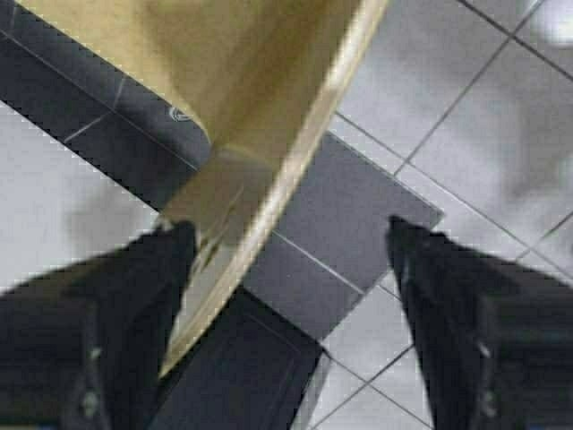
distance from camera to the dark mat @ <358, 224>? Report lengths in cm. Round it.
approx. 115cm
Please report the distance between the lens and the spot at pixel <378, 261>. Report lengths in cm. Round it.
approx. 118cm
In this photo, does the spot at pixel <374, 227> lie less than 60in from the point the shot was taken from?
yes
